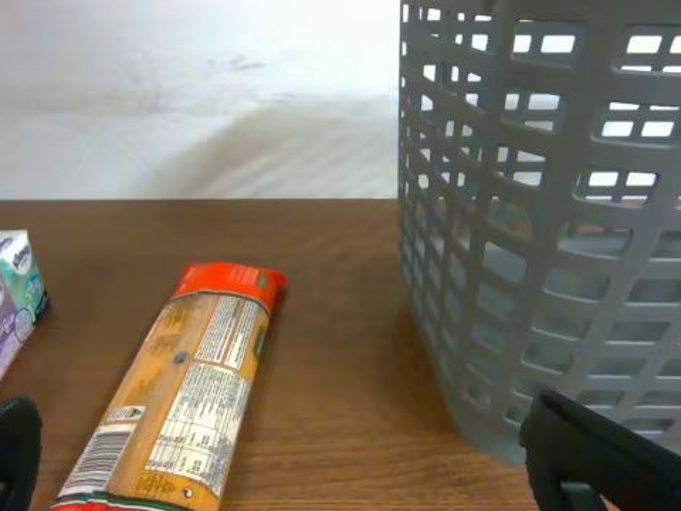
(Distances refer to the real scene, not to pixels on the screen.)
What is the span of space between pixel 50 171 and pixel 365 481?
559 millimetres

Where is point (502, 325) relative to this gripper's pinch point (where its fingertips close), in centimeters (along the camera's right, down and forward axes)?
(8.7, 0.0, 13.6)

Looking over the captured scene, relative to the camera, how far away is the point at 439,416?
1.041 feet

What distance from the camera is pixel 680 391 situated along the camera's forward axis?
0.781 feet

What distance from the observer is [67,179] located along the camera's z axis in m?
0.586

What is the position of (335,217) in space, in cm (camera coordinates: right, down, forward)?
(-0.8, -4.7, 58.2)

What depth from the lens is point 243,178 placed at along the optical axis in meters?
0.609

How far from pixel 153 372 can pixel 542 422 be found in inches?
10.40

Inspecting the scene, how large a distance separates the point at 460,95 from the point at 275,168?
0.418 meters

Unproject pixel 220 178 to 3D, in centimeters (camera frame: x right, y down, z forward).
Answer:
(-16.1, -10.3, 60.6)

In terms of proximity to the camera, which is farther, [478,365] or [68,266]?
[68,266]

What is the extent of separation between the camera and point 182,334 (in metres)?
0.326

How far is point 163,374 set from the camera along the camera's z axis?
29.1cm

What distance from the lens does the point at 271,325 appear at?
0.390 m

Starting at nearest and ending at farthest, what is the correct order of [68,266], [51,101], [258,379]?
[258,379]
[68,266]
[51,101]

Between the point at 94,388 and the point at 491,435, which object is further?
the point at 94,388

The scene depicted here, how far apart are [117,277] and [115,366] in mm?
134

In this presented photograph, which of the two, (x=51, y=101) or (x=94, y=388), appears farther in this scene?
(x=51, y=101)

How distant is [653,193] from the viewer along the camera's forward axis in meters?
0.169

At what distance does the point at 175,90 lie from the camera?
546 millimetres

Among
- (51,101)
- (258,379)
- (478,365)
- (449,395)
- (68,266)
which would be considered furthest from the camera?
(51,101)

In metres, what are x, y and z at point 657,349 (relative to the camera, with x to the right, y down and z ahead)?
(0.143, 0.043, 0.220)

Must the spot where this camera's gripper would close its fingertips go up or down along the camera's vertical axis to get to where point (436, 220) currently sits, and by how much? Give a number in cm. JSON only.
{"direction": "up", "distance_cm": 5.4}

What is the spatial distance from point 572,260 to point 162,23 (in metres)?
0.509

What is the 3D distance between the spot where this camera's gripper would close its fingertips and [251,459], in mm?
208

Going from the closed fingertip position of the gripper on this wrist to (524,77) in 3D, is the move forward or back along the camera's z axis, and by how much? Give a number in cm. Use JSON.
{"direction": "forward", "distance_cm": 7.7}

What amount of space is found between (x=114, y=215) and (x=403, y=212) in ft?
1.284
